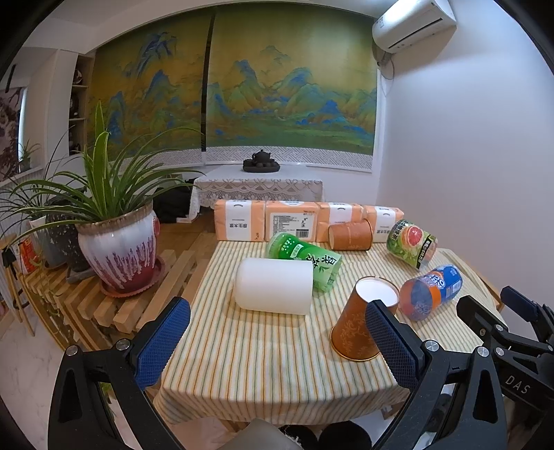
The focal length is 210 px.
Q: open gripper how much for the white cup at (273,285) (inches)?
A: 3.7 inches
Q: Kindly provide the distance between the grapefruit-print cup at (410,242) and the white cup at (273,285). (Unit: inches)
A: 11.7 inches
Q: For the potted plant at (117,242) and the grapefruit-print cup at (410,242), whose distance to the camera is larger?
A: the grapefruit-print cup
